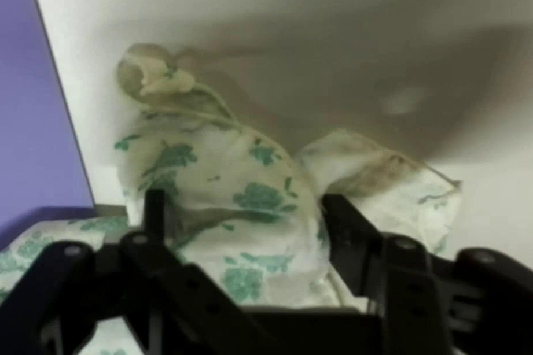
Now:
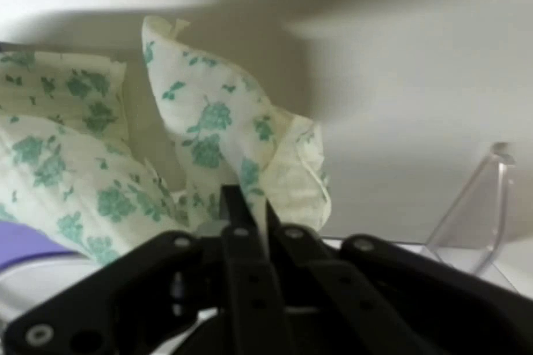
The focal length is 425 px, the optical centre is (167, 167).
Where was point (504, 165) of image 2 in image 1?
out of view
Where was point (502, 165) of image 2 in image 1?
out of view
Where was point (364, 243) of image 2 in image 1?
on the gripper
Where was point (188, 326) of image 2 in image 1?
on the gripper
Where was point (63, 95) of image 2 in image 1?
hidden
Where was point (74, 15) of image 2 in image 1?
hidden
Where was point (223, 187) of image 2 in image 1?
moved
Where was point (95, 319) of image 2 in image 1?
on the gripper
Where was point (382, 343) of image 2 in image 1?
on the gripper
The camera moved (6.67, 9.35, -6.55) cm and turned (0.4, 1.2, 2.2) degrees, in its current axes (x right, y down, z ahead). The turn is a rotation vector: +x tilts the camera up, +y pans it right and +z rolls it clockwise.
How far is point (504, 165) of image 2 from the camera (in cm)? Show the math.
Match in image 1: out of view, so can't triangulate
Depth ≈ 31.8 cm
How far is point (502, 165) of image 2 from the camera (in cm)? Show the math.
Match in image 1: out of view, so can't triangulate
Depth ≈ 31.8 cm
